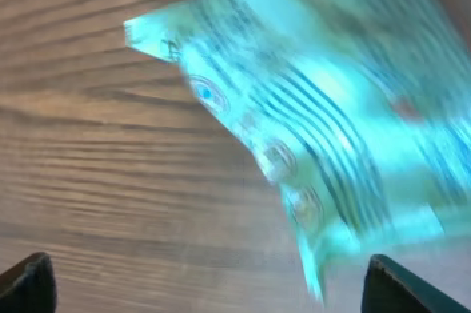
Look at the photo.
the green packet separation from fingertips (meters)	0.075
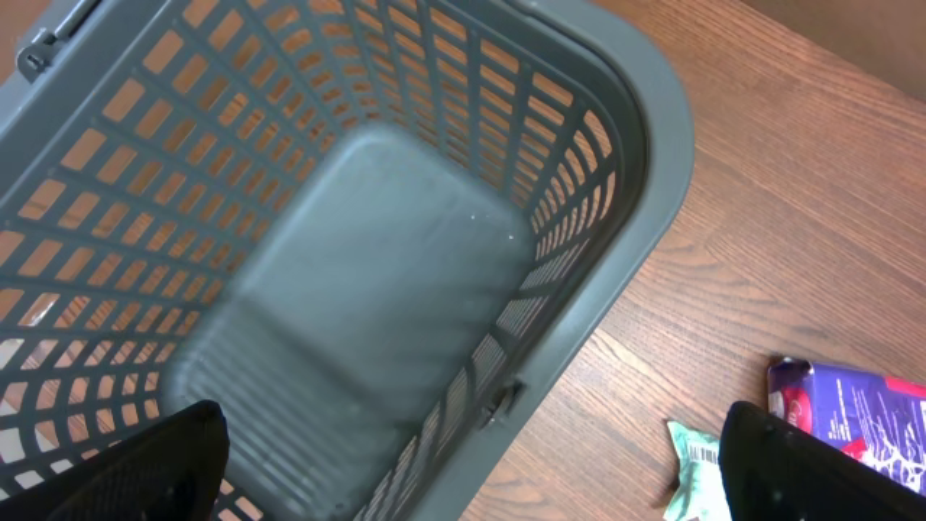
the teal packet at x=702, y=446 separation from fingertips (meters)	0.046
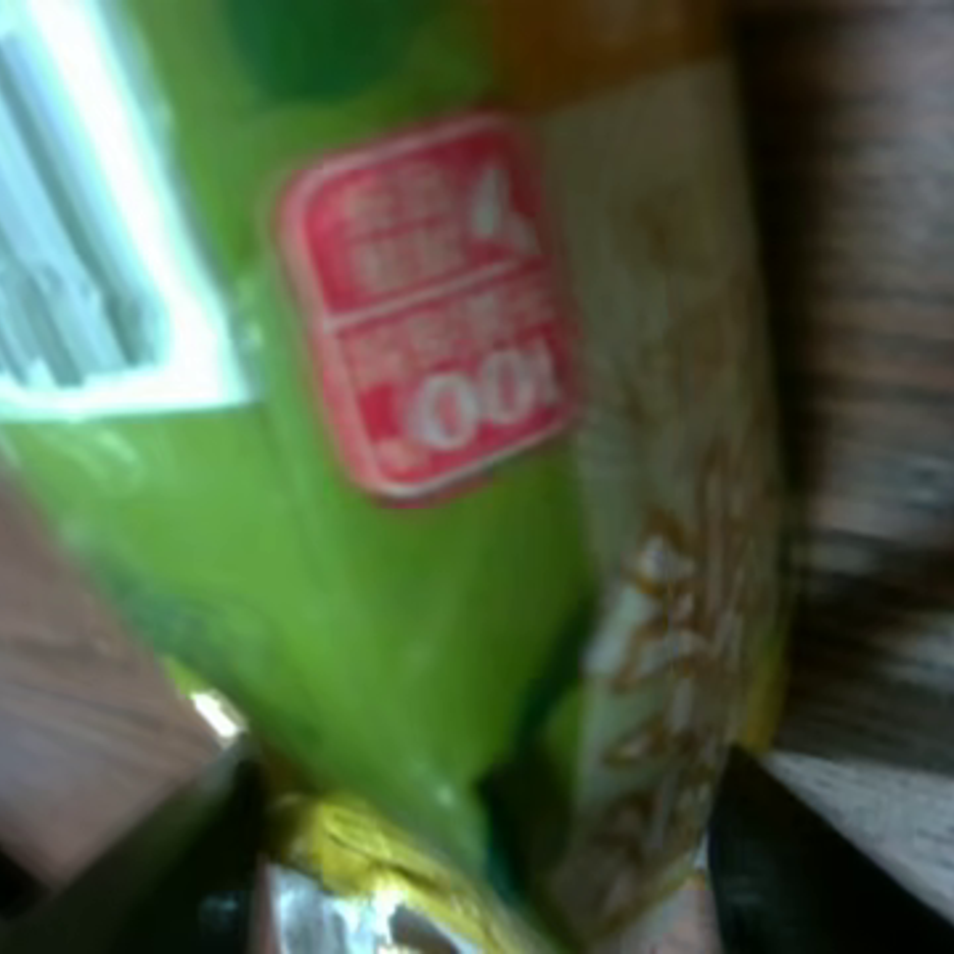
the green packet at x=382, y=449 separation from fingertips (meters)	0.055
